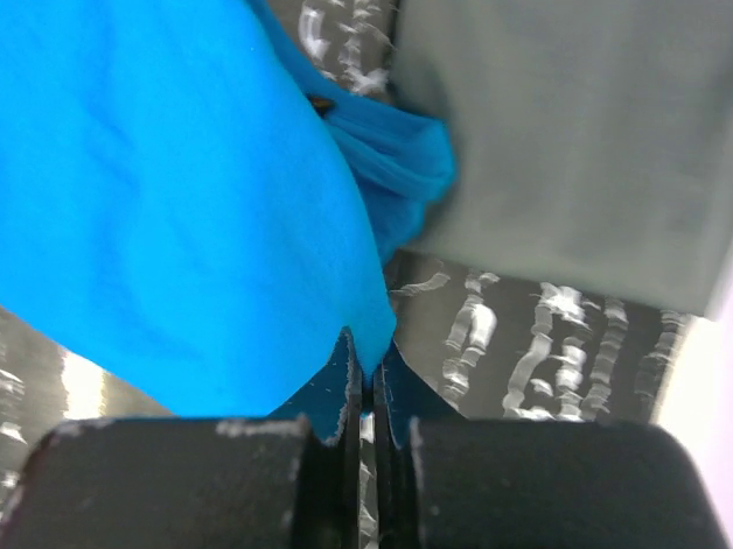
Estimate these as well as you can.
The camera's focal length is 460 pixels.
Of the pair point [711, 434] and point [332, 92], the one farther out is point [711, 434].
